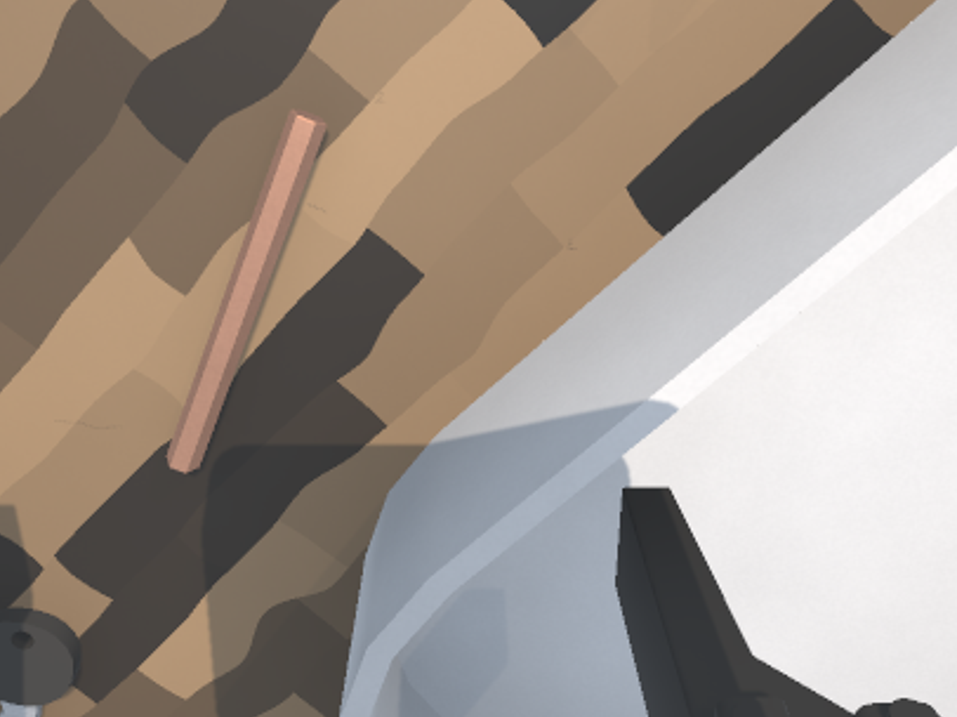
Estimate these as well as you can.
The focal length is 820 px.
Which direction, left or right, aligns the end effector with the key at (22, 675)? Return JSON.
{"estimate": "left"}
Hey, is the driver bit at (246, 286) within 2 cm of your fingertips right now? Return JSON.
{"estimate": false}
